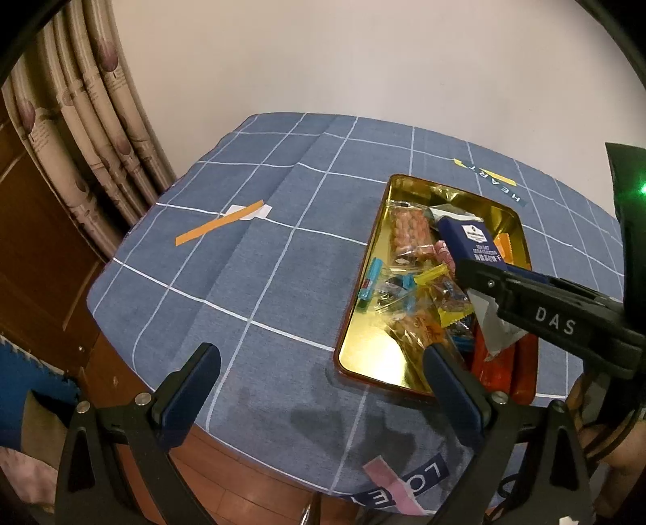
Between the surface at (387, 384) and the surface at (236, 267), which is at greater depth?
the surface at (236, 267)

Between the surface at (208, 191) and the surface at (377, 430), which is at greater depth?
the surface at (208, 191)

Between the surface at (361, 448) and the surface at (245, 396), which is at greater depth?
the surface at (245, 396)

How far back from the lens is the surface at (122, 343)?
approx. 22.7 centimeters

